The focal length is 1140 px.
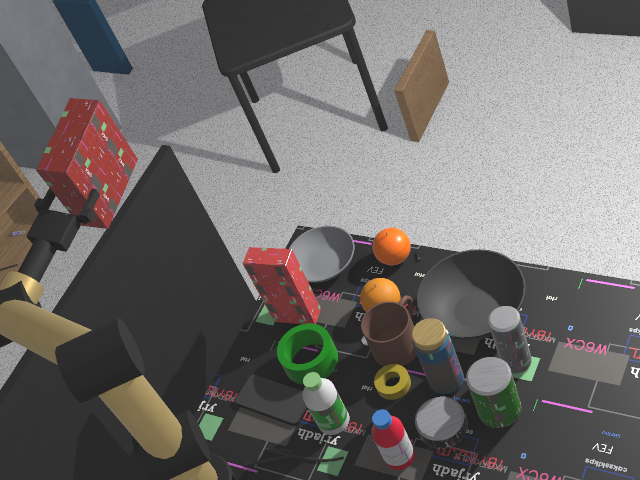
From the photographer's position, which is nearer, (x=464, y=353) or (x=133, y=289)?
(x=464, y=353)

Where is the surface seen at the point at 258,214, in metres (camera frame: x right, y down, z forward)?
(-0.197, -0.082, 3.651)

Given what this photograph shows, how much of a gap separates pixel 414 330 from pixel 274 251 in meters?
0.317

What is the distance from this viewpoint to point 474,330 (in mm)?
2043

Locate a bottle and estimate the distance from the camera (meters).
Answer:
(324, 404), 1.927 meters

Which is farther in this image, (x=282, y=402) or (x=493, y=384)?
(x=282, y=402)

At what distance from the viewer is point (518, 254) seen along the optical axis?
323.9cm

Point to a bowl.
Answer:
[470, 291]

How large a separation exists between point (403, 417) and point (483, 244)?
4.579ft

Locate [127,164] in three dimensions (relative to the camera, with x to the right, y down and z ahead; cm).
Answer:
(-37.3, -14.6, 220.7)

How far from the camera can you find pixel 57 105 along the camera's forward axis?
383.0 cm

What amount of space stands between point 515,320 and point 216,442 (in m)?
0.590

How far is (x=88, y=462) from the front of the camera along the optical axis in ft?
7.402

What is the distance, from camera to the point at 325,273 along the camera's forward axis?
7.335 feet

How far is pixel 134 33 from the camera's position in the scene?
4509 mm

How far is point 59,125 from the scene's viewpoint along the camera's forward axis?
208.0 cm

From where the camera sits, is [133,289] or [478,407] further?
[133,289]

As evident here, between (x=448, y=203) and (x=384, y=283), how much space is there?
138.7 cm

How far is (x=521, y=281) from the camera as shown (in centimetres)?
203.2
